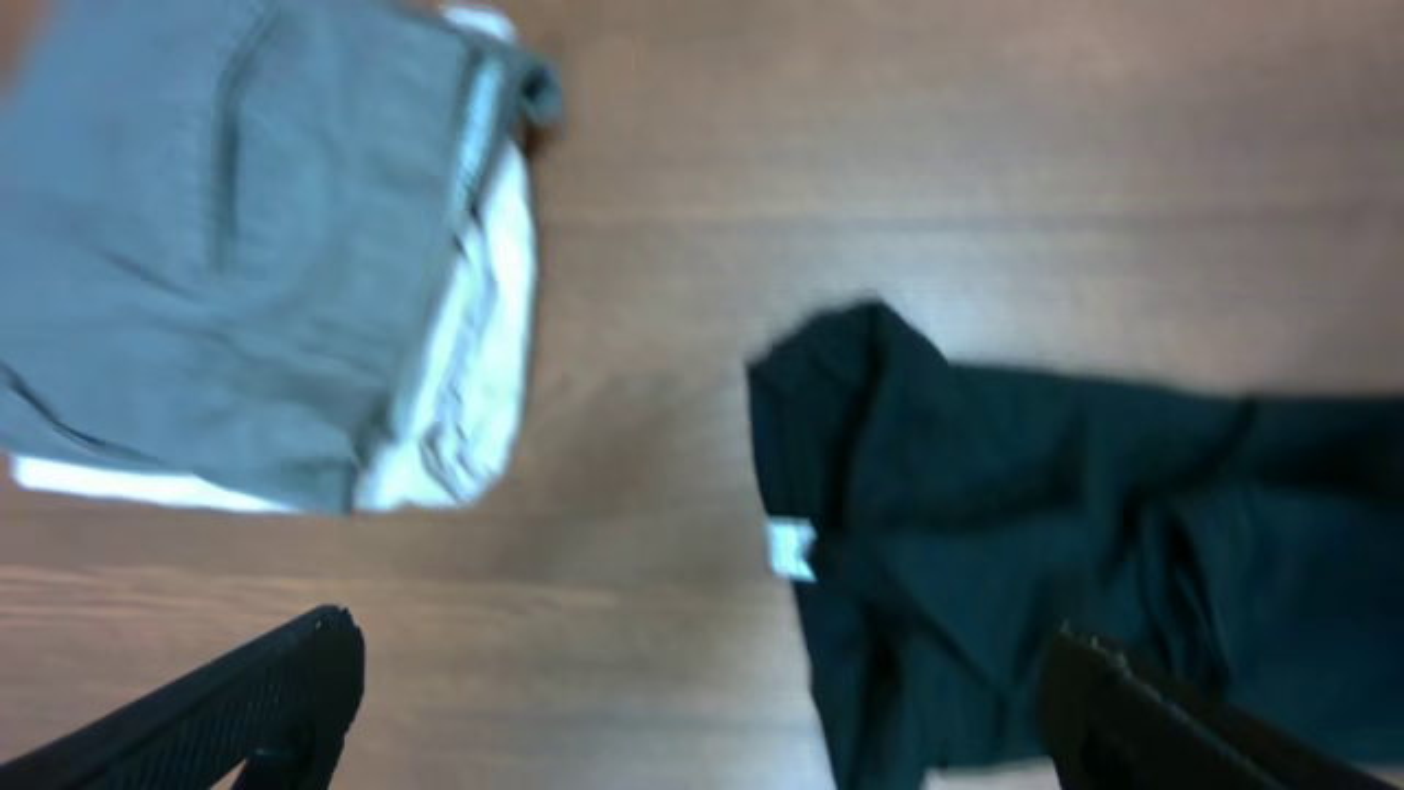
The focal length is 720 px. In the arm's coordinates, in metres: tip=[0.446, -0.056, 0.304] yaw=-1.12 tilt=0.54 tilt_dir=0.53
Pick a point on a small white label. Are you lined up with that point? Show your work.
Small white label: pixel (793, 529)
Spot straight below the gripper: (727, 499)
Offset right in the picture ≈ 0.037 m
Offset up in the picture ≈ -0.016 m
Picture right, in the arm's axes = (cos(yaw), sin(yaw)) = (cos(-1.12), sin(-1.12)) = (0.436, -0.900)
Picture up, in the arm's axes = (-sin(yaw), cos(yaw)) = (0.900, 0.436)
Move = offset right × picture right + offset up × picture up = 0.037 × (0.436, -0.900) + (-0.016) × (0.900, 0.436) = (0.002, -0.040) m
New position = tip + move = (0.446, -0.056) + (0.002, -0.040) = (0.448, -0.096) m
Distance to move = √(0.002² + (-0.040)²) = 0.040 m
Lined up (within 0.02 m)? 0.040 ≥ 0.02, so no
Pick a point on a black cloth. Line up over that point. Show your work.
Black cloth: pixel (1157, 516)
Spot straight below the gripper: (727, 499)
Offset right in the picture ≈ 0.220 m
Offset up in the picture ≈ -0.004 m
Picture right, in the arm's axes = (cos(yaw), sin(yaw)) = (cos(-1.12), sin(-1.12)) = (0.436, -0.900)
Picture up, in the arm's axes = (-sin(yaw), cos(yaw)) = (0.900, 0.436)
Move = offset right × picture right + offset up × picture up = 0.220 × (0.436, -0.900) + (-0.004) × (0.900, 0.436) = (0.092, -0.200) m
New position = tip + move = (0.446, -0.056) + (0.092, -0.200) = (0.538, -0.256) m
Distance to move = √(0.092² + (-0.200)²) = 0.220 m
Lined up to begin with (within 0.02 m)? 0.220 ≥ 0.02, so no
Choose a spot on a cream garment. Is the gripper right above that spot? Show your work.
Cream garment: pixel (435, 468)
Spot straight below the gripper: (727, 499)
Offset right in the picture ≈ -0.157 m
Offset up in the picture ≈ 0.017 m
Picture right, in the arm's axes = (cos(yaw), sin(yaw)) = (cos(-1.12), sin(-1.12)) = (0.436, -0.900)
Picture up, in the arm's axes = (-sin(yaw), cos(yaw)) = (0.900, 0.436)
Move = offset right × picture right + offset up × picture up = -0.157 × (0.436, -0.900) + 0.017 × (0.900, 0.436) = (-0.053, 0.149) m
New position = tip + move = (0.446, -0.056) + (-0.053, 0.149) = (0.393, 0.093) m
Distance to move = √((-0.053)² + 0.149²) = 0.158 m
Lined up (within 0.02 m)? 0.158 ≥ 0.02, so no
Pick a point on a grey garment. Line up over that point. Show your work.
Grey garment: pixel (235, 194)
Spot straight below the gripper: (727, 499)
Offset right in the picture ≈ -0.227 m
Offset up in the picture ≈ 0.144 m
Picture right, in the arm's axes = (cos(yaw), sin(yaw)) = (cos(-1.12), sin(-1.12)) = (0.436, -0.900)
Picture up, in the arm's axes = (-sin(yaw), cos(yaw)) = (0.900, 0.436)
Move = offset right × picture right + offset up × picture up = -0.227 × (0.436, -0.900) + 0.144 × (0.900, 0.436) = (0.031, 0.267) m
New position = tip + move = (0.446, -0.056) + (0.031, 0.267) = (0.477, 0.211) m
Distance to move = √(0.031² + 0.267²) = 0.269 m
Lined up to begin with (within 0.02 m)? 0.269 ≥ 0.02, so no
